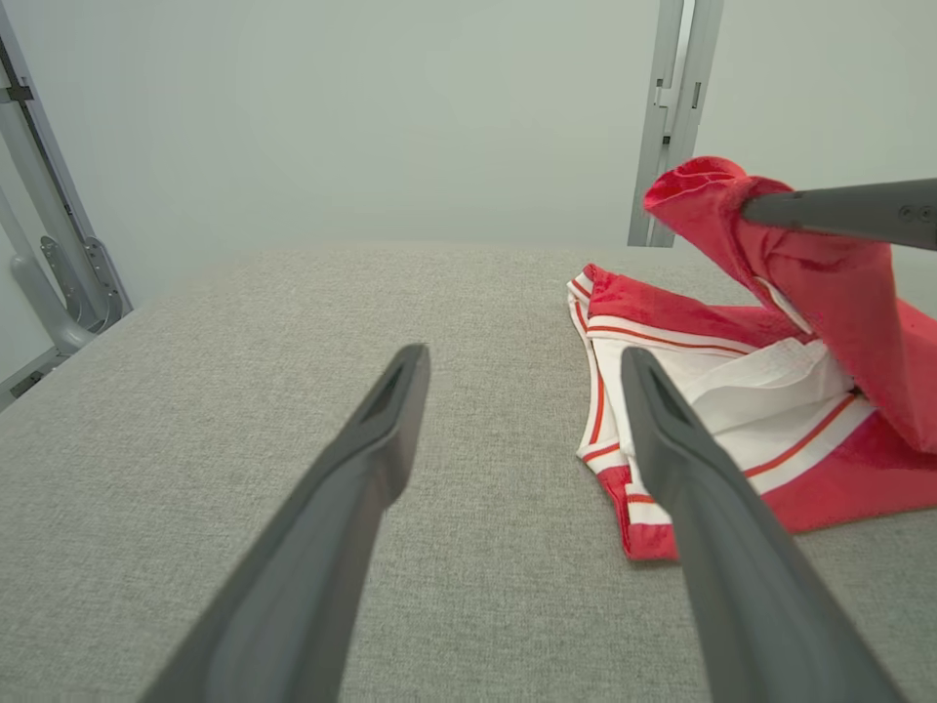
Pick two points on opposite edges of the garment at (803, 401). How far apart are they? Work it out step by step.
Real span ≈ 16.4 cm
Edge pixels: (762, 178), (826, 526)
Span in the image = √((826 - 762)² + (526 - 178)²) = 354 px
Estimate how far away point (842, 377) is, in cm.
26.0
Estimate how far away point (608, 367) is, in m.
0.292
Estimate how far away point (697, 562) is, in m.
0.073
